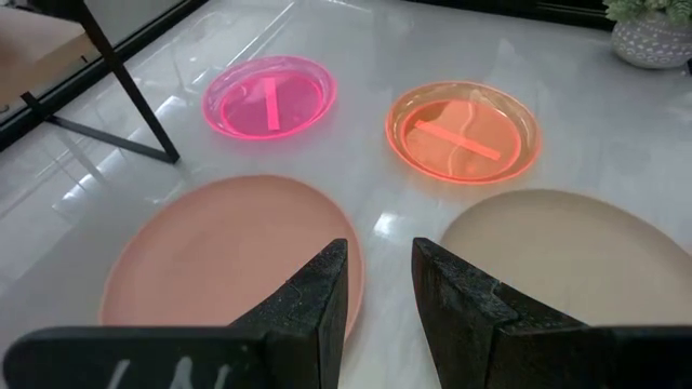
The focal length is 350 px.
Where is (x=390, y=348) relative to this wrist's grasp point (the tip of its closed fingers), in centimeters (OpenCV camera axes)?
(2.0, 8.8, 13.9)

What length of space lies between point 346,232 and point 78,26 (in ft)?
0.817

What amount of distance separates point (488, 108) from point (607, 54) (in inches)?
8.64

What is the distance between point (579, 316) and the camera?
248mm

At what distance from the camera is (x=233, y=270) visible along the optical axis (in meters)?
0.284

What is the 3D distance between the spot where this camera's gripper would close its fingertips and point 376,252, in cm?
18.9

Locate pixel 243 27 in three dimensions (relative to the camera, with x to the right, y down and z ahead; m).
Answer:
(-0.163, -0.266, 0.541)

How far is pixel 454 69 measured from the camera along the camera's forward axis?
0.454m

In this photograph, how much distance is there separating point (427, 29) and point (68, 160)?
491 mm

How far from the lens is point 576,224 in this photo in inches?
11.32

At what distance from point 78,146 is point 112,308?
0.236 meters

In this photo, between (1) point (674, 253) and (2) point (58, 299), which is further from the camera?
(2) point (58, 299)

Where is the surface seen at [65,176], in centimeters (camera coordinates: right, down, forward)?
(-29.6, -2.3, 36.1)

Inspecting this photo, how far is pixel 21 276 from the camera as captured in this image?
0.292m

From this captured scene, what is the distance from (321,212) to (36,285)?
243 millimetres

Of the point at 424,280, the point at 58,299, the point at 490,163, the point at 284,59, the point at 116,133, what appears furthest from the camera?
the point at 284,59

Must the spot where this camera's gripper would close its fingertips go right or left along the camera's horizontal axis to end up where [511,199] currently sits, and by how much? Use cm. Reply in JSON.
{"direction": "right", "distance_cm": 12.7}

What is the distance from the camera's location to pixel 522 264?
276 mm

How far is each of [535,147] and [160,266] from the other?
0.364 metres

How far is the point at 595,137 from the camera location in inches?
14.57

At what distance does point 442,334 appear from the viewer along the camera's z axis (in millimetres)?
80

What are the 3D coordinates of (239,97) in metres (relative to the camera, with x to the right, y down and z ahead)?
(-0.134, -0.124, 0.430)

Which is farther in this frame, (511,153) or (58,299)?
(511,153)

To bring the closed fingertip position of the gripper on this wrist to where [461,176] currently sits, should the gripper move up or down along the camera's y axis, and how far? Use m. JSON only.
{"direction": "up", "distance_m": 0.040}

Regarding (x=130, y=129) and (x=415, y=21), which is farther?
(x=415, y=21)

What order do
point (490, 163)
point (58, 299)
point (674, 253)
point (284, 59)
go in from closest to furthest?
point (674, 253), point (58, 299), point (490, 163), point (284, 59)

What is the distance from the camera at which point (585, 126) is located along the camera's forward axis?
0.381m
